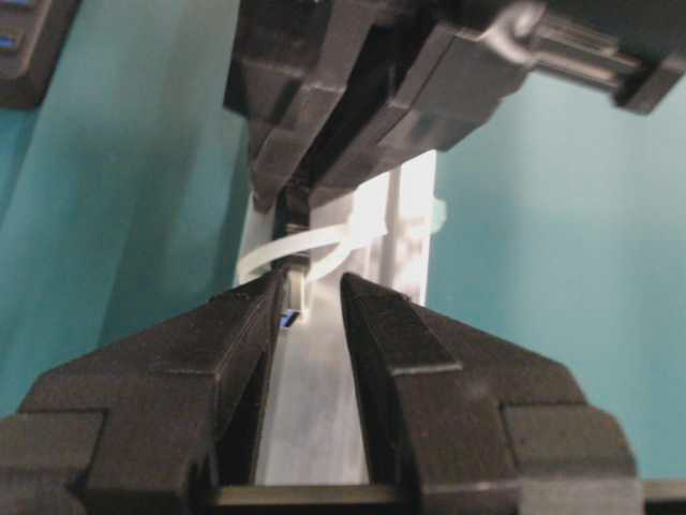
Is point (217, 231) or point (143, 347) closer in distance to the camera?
point (143, 347)

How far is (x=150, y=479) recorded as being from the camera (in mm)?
67

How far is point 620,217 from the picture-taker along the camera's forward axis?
264 mm

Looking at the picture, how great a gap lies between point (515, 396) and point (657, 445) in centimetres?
18.0

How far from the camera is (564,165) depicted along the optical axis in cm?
27.2

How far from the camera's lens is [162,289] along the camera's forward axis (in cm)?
23.3

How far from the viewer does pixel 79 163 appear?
25.3 centimetres

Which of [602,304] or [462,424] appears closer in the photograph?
[462,424]

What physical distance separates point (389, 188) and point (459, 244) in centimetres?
3.7

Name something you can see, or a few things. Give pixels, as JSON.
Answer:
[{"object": "ring", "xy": [311, 240]}]

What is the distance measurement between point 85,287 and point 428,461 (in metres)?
0.186

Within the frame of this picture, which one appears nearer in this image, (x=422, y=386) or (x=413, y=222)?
(x=422, y=386)

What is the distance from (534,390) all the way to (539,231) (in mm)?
189

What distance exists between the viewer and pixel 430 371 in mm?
85

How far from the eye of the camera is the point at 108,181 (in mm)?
250

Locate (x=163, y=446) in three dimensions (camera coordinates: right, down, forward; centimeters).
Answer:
(-1.7, 2.1, 7.1)

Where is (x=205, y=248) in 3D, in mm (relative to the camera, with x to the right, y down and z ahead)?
(-43, 2, 241)

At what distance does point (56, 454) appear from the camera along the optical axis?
0.231 feet
